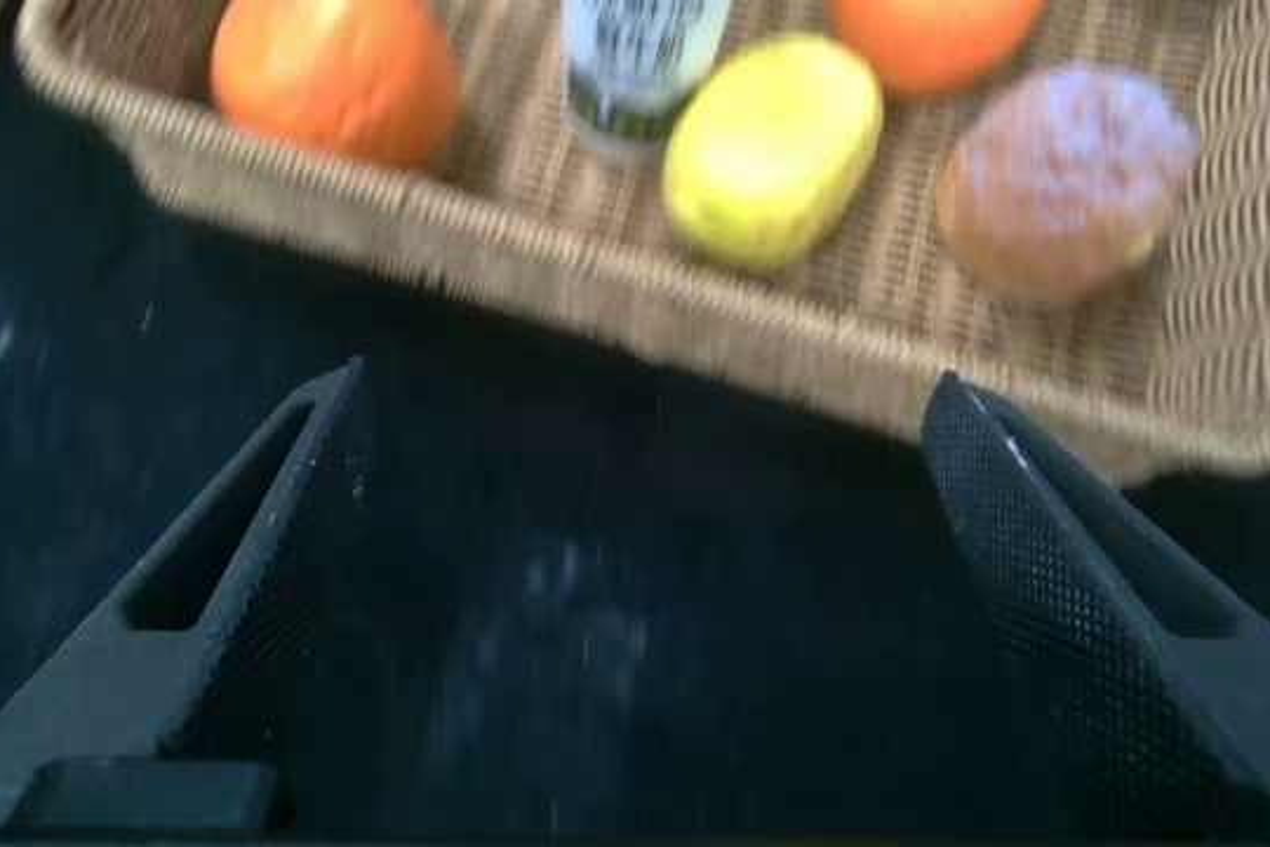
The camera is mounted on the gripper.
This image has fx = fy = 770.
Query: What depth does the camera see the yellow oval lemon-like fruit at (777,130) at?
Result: 23.6 cm
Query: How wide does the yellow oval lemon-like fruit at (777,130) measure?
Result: 5.9 cm
